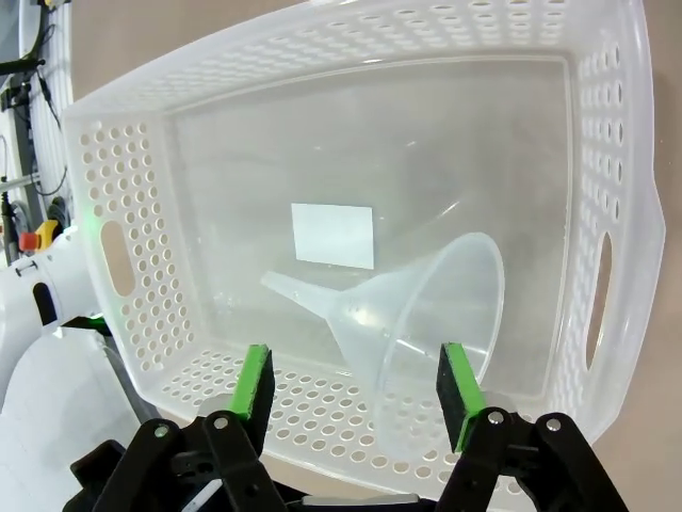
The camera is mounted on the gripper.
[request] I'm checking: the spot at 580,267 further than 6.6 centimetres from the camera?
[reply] yes
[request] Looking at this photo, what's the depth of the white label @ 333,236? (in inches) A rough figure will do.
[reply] about 9 inches
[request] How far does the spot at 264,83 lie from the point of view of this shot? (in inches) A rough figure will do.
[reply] about 8 inches
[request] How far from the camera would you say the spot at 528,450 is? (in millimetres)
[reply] about 86 millimetres
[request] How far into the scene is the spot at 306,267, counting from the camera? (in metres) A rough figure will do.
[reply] about 0.24 metres
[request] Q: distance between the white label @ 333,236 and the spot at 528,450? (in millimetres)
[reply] about 160 millimetres
